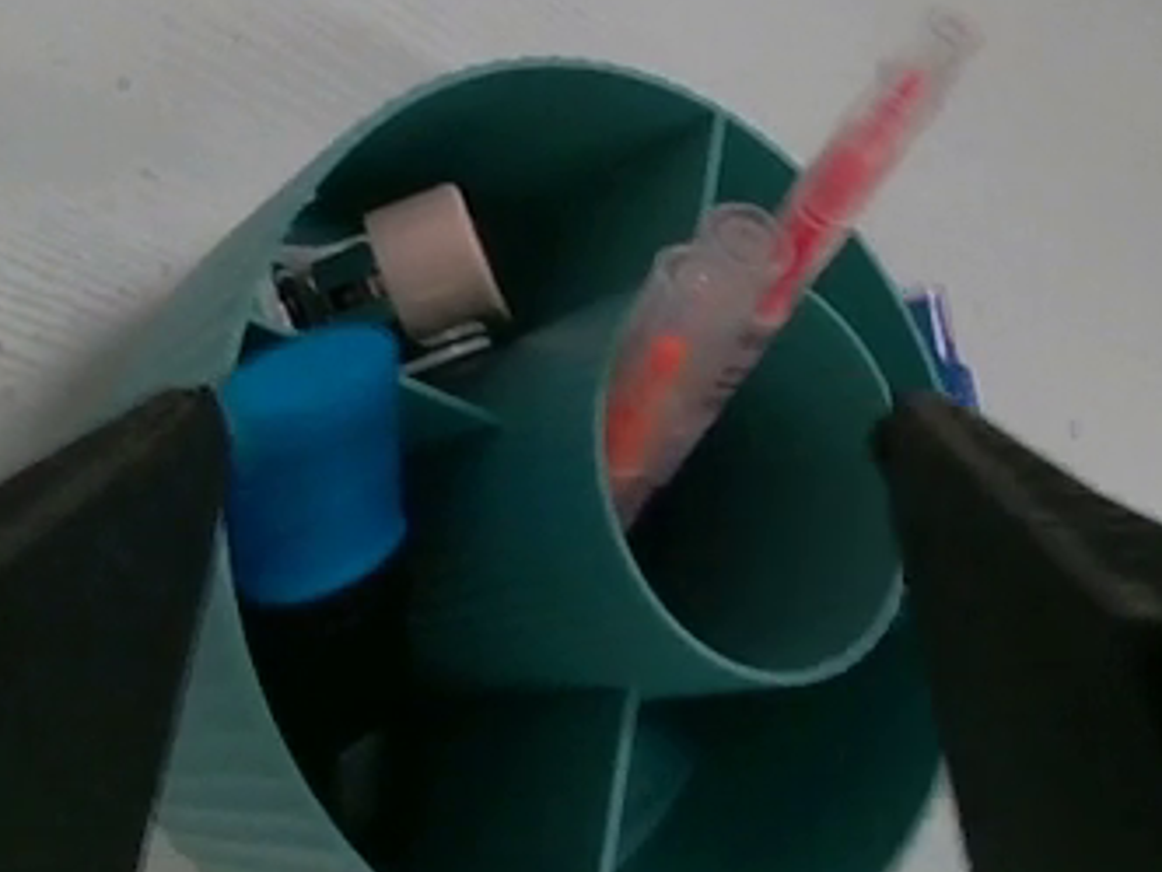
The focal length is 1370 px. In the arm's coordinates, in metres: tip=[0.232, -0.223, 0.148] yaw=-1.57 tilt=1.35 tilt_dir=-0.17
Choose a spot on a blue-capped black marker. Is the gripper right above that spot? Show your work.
Blue-capped black marker: at (313, 460)
Going straight down, the gripper lands at: (362, 486)
Offset right in the picture ≈ -0.007 m
Offset up in the picture ≈ 0.002 m
Picture right, in the arm's axes = (cos(yaw), sin(yaw)) = (cos(-1.57), sin(-1.57)) = (0.001, -1.000)
Picture up, in the arm's axes = (-sin(yaw), cos(yaw)) = (1.000, 0.001)
Move = offset right · picture right + offset up · picture up = -0.007 · (0.001, -1.000) + 0.002 · (1.000, 0.001) = (0.002, 0.007) m
Goal = tip + move = (0.232, -0.223) + (0.002, 0.007) = (0.234, -0.216) m
Distance to move = √(0.002² + 0.007²) = 0.007 m
Lined up (within 0.02 m)? 0.007 < 0.02, so yes
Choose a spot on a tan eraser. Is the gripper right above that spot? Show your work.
Tan eraser: at (428, 250)
Going straight down, the gripper lands at: (362, 486)
Offset right in the picture ≈ 0.013 m
Offset up in the picture ≈ 0.040 m
Picture right, in the arm's axes = (cos(yaw), sin(yaw)) = (cos(-1.57), sin(-1.57)) = (0.001, -1.000)
Picture up, in the arm's axes = (-sin(yaw), cos(yaw)) = (1.000, 0.001)
Move = offset right · picture right + offset up · picture up = 0.013 · (0.001, -1.000) + 0.040 · (1.000, 0.001) = (0.040, -0.013) m
Goal = tip + move = (0.232, -0.223) + (0.040, -0.013) = (0.272, -0.236) m
Distance to move = √(0.040² + (-0.013)²) = 0.042 m
Lined up (within 0.02 m)? 0.042 ≥ 0.02, so no
